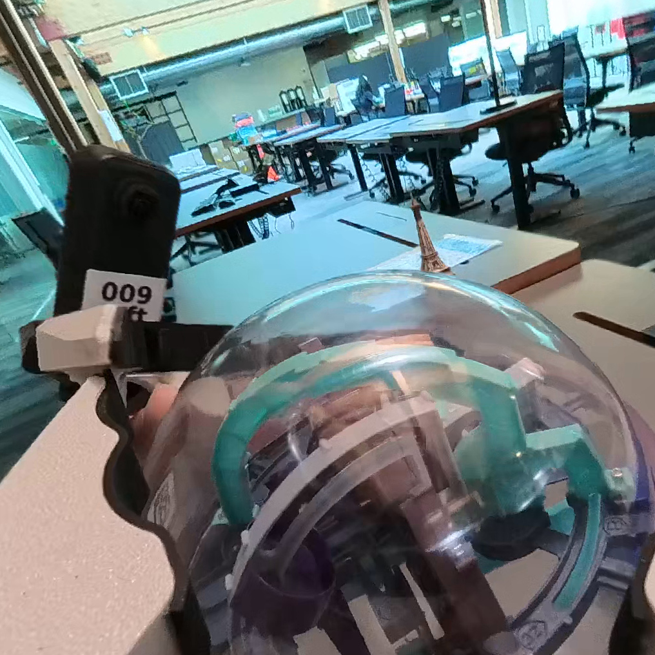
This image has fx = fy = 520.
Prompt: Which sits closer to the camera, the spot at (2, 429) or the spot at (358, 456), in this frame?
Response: The spot at (358, 456).

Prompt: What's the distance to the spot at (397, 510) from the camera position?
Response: Maybe 110mm.

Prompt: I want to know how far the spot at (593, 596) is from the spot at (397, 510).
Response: Around 51mm.

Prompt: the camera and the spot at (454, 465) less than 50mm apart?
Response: no

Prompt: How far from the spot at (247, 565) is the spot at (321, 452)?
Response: Best guess: 30mm.

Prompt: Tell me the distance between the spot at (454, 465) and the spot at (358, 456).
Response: My estimate is 22mm.

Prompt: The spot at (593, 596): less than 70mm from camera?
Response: no

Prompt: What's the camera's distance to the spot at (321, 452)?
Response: Roughly 120mm.

